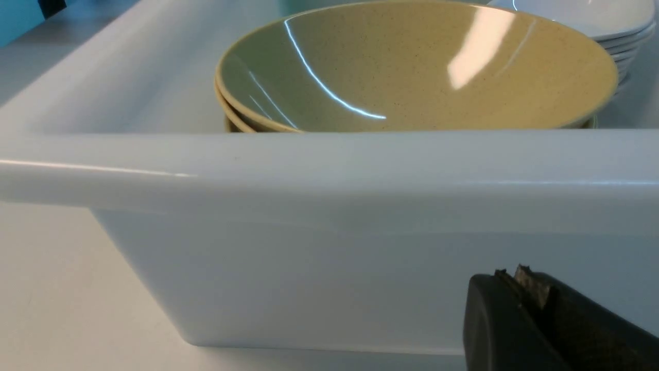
I'm trying to tell which is farther from the camera, the spot at <127, 129> or the spot at <316, 33>.
=> spot at <316, 33>
Report the depth value at the spot at <71, 158>. In centimeters, please. Just the number.
=> 14.6
Give me the range from the camera to the spot at <352, 76>. In centimeters, please. Just the number.
=> 35.6
Is the spot at <276, 152> located more distant from the camera compared to the spot at <176, 21>? (yes/no)
=> no
please estimate depth for the spot at <95, 45>
In centimeters, please. Just the number.
=> 23.4
